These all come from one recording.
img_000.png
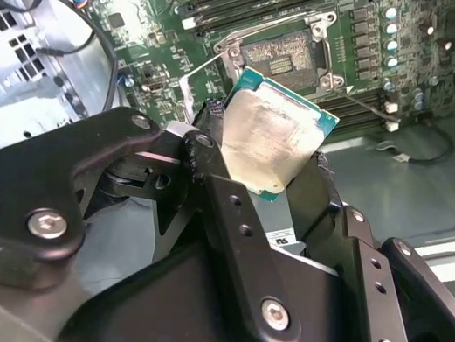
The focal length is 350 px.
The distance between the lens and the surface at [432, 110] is 12.4 in.
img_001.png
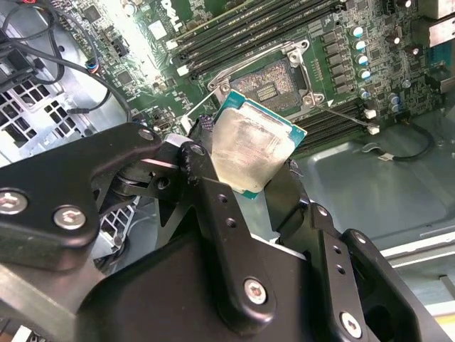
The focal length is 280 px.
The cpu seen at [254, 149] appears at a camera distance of 5.7 in.
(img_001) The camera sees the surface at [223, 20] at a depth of 9.6 in.
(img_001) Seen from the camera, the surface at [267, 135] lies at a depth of 5.5 in.
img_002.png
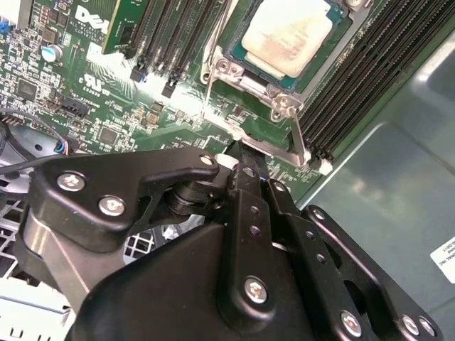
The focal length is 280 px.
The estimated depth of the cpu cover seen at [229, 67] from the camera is 6.9 in.
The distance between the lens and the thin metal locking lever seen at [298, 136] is 7.6 in.
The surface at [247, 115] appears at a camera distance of 7.9 in.
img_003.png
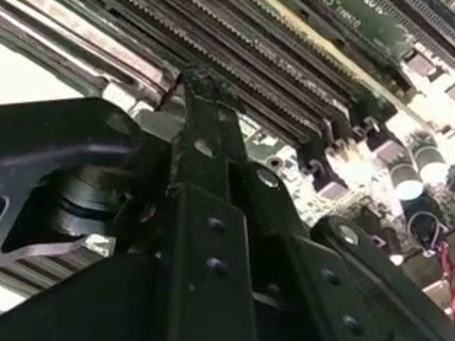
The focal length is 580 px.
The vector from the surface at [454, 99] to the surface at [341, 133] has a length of 1.3 in.
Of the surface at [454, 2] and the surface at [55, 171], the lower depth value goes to the surface at [55, 171].
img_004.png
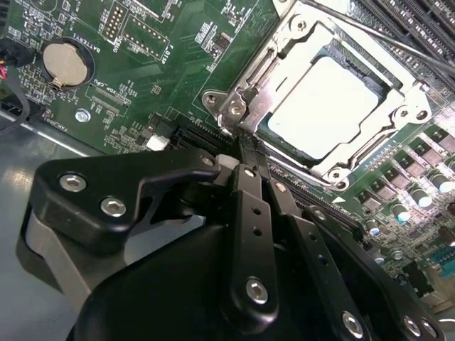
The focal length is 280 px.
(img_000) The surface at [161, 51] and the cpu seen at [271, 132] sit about 7.6 in from each other.
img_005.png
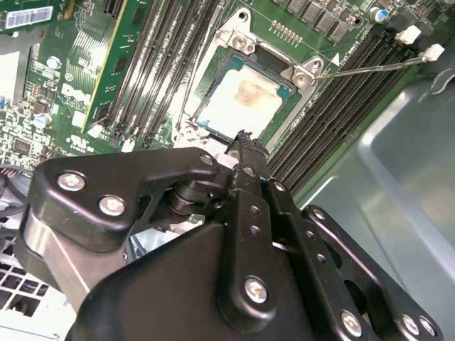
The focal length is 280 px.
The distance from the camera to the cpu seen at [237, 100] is 7.4 in.
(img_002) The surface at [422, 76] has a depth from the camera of 7.2 in.
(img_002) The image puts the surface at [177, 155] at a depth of 4.2 in.
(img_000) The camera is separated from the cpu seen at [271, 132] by 5.6 in.
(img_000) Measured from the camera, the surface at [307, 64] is 11.5 in away.
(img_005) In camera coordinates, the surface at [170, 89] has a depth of 7.5 in.
